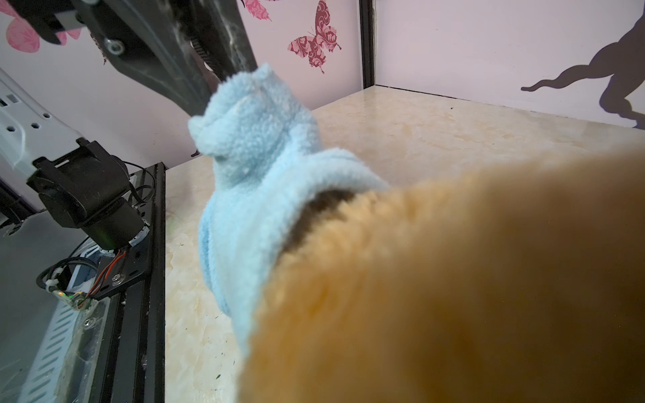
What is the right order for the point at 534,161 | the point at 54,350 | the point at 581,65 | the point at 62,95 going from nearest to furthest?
the point at 54,350 → the point at 534,161 → the point at 581,65 → the point at 62,95

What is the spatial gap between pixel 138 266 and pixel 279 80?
353 millimetres

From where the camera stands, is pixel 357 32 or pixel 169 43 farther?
pixel 357 32

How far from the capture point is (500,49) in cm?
49.5

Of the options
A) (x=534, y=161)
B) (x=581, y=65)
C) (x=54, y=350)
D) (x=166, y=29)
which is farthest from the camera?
(x=581, y=65)

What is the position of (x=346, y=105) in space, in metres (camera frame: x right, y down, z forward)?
(0.102, -0.240, 0.684)

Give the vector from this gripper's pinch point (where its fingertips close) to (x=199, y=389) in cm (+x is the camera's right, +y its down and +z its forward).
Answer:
(-10.0, 11.5, 10.7)

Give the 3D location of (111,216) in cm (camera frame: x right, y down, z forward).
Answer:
(-28.7, 3.4, 32.2)

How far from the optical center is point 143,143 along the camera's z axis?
59.3cm

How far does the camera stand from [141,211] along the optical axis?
424mm

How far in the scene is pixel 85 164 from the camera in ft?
0.950

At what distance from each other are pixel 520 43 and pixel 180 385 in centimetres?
75.5

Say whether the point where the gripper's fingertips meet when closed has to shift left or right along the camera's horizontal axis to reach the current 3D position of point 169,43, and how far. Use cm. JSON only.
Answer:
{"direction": "left", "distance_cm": 4.9}

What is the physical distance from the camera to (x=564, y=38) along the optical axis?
1.360ft

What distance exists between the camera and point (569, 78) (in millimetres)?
426

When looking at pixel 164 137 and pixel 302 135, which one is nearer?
pixel 302 135

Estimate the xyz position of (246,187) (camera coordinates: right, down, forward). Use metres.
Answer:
(-0.025, -0.001, 0.084)

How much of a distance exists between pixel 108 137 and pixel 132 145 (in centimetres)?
4.8

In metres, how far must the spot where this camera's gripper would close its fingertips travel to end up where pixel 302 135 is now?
0.070

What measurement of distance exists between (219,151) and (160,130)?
0.655 meters

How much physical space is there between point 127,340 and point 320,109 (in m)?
0.638

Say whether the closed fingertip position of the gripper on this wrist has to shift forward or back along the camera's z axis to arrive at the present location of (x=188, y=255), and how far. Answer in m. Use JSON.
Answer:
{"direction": "forward", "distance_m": 0.236}

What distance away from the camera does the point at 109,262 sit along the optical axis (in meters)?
0.333

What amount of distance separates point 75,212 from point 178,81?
12.94 inches

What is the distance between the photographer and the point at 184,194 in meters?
0.467

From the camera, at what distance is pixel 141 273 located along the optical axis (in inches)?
11.99

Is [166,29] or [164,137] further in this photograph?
[164,137]
